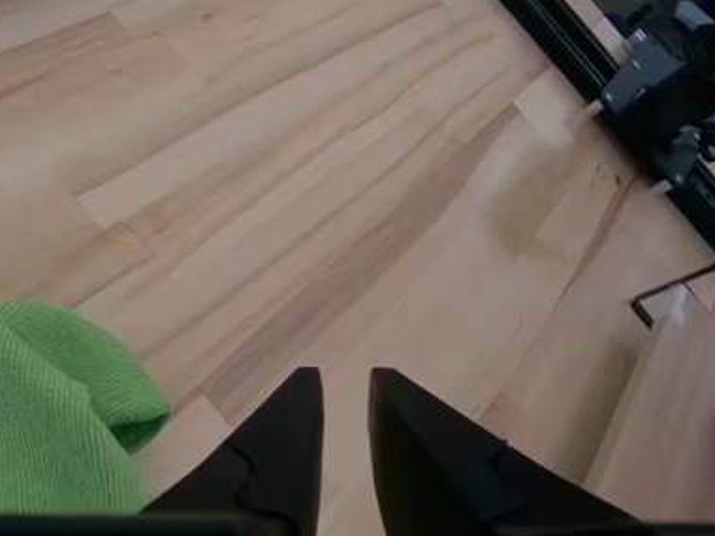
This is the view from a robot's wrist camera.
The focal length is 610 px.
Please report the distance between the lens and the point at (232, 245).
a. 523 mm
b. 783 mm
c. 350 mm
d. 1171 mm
c.
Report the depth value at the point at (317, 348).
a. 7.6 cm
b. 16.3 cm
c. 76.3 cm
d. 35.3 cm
d.
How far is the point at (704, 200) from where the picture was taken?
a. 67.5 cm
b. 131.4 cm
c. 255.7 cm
a.
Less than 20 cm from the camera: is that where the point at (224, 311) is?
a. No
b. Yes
a.
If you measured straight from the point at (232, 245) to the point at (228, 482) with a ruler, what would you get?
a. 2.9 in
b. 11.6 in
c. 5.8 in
b.
